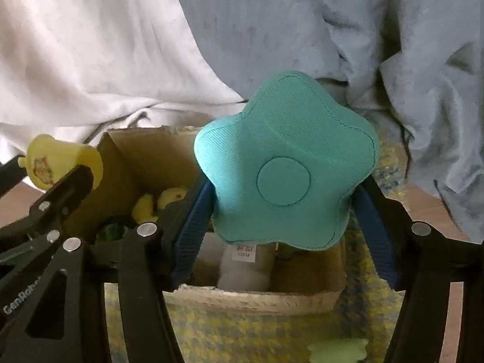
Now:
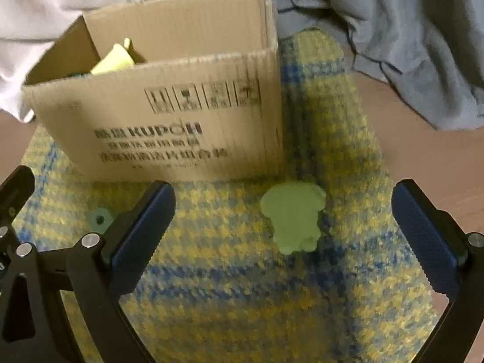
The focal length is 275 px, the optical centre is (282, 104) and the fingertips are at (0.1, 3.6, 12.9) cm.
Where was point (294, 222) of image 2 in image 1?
out of view
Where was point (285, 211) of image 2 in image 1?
[329, 361]
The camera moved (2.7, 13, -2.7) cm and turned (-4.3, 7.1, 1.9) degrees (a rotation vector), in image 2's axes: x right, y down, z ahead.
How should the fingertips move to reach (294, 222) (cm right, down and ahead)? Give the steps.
In image 1: out of view, so can't triangulate
Estimated depth ≈ 20.7 cm
Right of the camera ≈ 1.0 cm
Down from the camera ≈ 9.5 cm
Offset = (right, down, depth) - fingertips = (1.0, 9.5, 20.7) - (0.1, 3.6, 12.9) = (0.9, 5.9, 7.8) cm
Between the fingers? no
